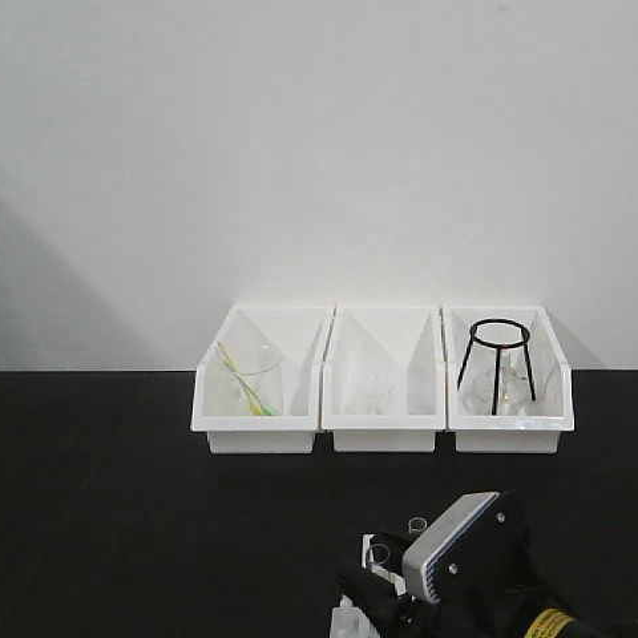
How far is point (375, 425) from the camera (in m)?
0.81
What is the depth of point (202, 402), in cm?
81.7
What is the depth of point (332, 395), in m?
0.82
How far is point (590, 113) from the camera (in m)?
0.88
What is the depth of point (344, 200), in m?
0.93
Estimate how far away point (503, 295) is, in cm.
98.5
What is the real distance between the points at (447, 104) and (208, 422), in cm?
51.5
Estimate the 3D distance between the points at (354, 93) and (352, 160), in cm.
8.7
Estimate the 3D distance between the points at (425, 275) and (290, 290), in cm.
20.4
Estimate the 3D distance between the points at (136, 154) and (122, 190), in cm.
5.7
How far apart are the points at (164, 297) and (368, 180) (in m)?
0.36
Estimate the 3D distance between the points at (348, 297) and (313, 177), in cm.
18.6
